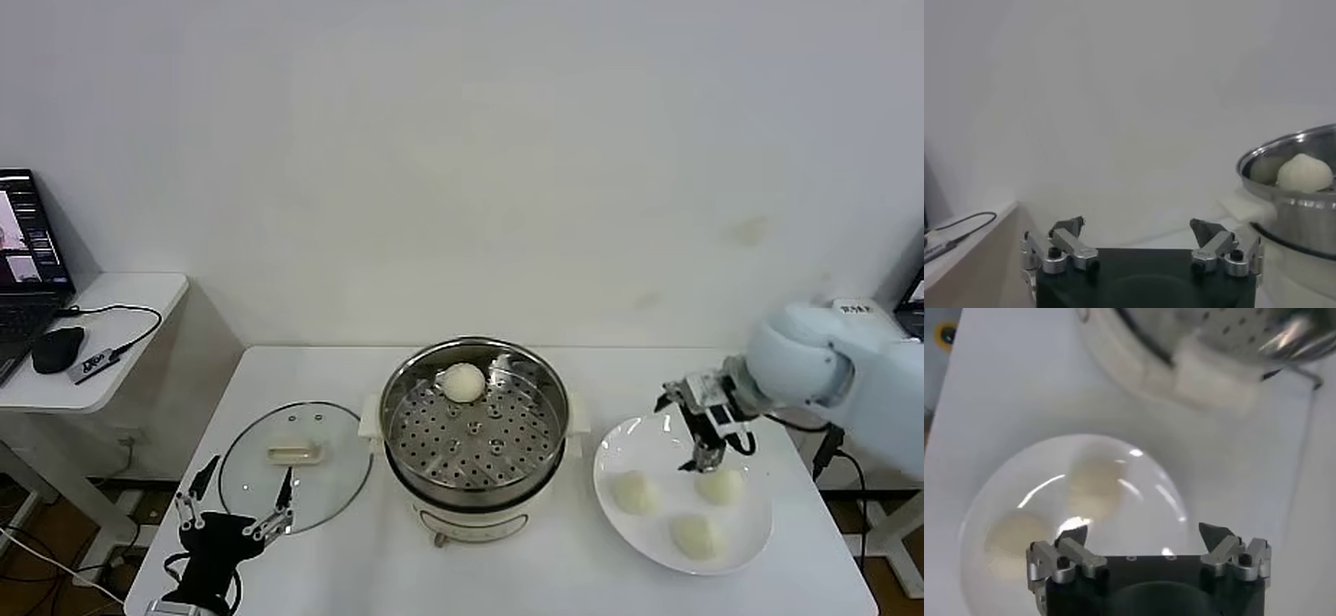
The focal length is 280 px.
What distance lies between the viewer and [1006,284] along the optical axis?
76.4 centimetres

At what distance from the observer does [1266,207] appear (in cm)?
32.7

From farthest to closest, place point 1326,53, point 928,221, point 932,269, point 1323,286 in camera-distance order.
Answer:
point 928,221 → point 1326,53 → point 932,269 → point 1323,286

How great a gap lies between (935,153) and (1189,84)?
67.4 cm

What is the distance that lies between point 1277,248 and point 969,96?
73.0 centimetres

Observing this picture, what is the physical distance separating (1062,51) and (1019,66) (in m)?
0.115

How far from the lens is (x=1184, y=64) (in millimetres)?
665

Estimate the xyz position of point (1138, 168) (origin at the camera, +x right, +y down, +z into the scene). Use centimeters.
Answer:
(2.1, 3.7, 70.5)

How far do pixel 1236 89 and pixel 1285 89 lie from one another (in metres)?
0.115

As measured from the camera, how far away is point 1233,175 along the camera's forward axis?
70.2 centimetres

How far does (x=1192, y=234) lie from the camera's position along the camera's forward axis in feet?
2.232

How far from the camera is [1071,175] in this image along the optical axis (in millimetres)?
711

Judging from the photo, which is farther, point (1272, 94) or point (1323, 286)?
point (1272, 94)

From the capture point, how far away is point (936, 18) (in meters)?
0.664

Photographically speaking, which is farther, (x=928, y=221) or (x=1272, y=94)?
(x=928, y=221)

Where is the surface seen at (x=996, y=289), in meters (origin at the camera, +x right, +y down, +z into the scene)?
(-0.377, 0.382, 0.767)

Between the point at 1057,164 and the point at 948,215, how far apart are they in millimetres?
331

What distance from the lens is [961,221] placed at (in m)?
0.626

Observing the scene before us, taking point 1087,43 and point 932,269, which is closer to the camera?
point 932,269

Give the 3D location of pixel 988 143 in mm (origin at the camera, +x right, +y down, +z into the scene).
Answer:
(-365, -27, 703)

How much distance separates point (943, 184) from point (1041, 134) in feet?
0.988

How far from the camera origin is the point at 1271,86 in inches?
26.08

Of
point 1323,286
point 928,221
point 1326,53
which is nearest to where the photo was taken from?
point 1323,286
